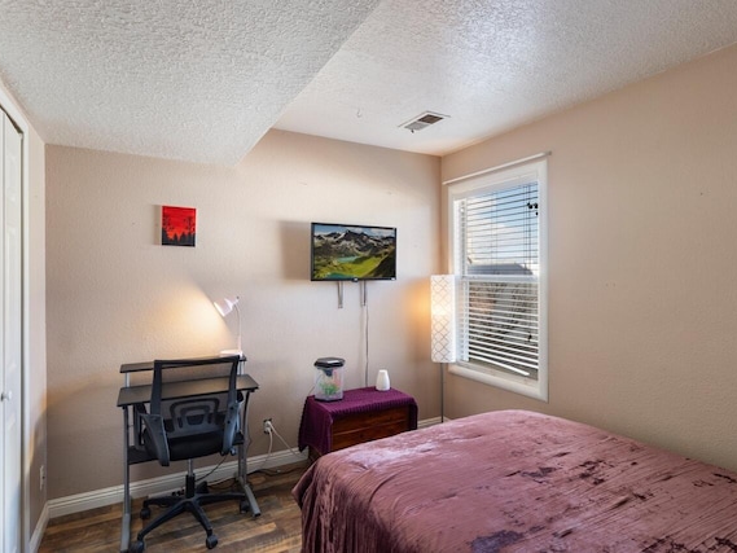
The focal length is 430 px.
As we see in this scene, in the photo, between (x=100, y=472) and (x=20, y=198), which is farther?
(x=100, y=472)

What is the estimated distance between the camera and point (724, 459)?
2004mm

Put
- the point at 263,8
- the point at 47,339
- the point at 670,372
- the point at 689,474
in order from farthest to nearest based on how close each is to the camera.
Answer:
the point at 47,339, the point at 670,372, the point at 689,474, the point at 263,8

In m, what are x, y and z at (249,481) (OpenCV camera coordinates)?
(-0.85, 1.46, 3.06)

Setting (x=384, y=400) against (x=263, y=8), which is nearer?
(x=263, y=8)

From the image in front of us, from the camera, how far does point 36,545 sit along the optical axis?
2.32 meters

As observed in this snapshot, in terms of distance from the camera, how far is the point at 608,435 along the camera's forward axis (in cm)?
224

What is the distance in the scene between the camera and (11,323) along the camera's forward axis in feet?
6.42

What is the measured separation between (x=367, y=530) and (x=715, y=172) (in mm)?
2283

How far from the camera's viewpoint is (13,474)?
6.44 feet

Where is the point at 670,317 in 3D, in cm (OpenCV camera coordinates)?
(161, 22, 222)

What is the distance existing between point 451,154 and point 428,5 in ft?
7.09

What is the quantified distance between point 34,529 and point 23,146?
1.99 m

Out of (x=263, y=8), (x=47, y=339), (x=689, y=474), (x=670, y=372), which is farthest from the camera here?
(x=47, y=339)

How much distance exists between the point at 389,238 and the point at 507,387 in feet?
4.93

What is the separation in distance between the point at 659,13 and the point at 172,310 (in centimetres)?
311

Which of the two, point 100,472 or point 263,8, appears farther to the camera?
point 100,472

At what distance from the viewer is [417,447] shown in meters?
2.07

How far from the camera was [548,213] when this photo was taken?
2.89 m

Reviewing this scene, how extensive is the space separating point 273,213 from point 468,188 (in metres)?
1.63

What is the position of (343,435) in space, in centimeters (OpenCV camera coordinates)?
(-17, 112, 300)

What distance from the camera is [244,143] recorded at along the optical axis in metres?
2.62

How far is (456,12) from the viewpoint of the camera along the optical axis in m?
1.76
